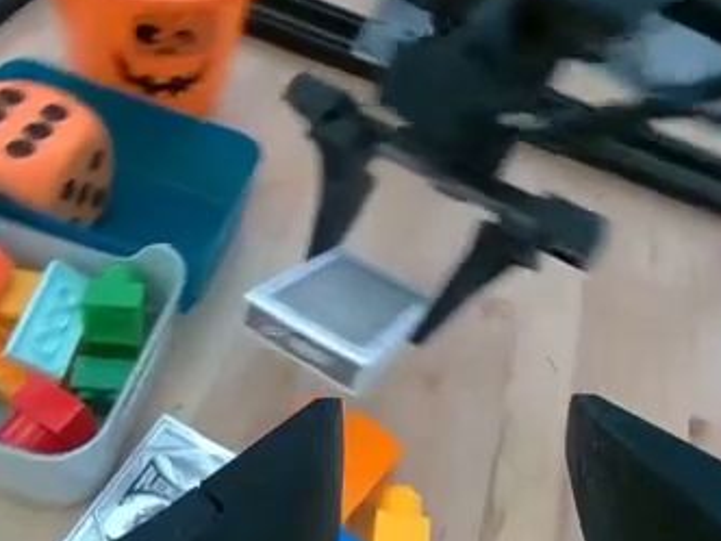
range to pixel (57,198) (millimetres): 430
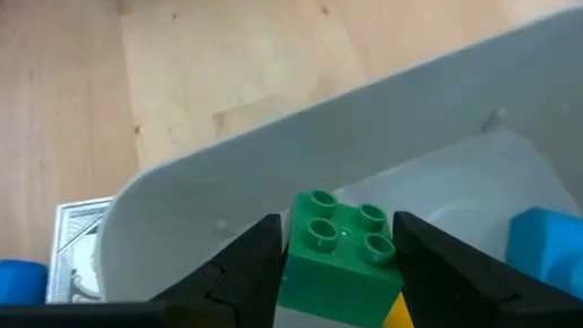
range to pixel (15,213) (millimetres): 208
